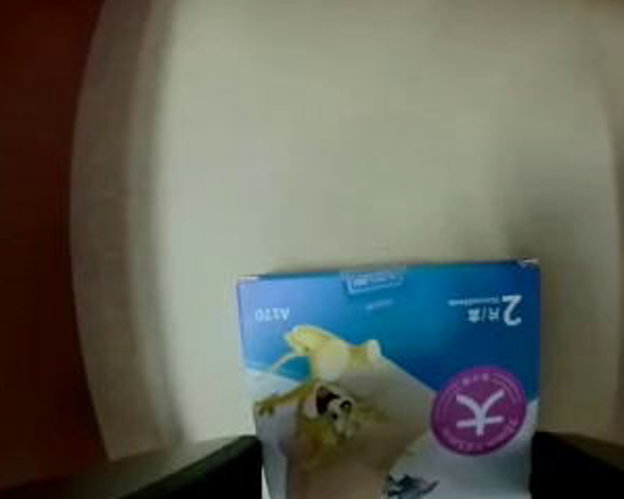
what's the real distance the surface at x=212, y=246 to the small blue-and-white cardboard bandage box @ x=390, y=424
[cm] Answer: Approx. 9.0 cm
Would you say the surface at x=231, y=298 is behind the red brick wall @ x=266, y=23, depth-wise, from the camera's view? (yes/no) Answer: No red brick wall in view, so I can't say.
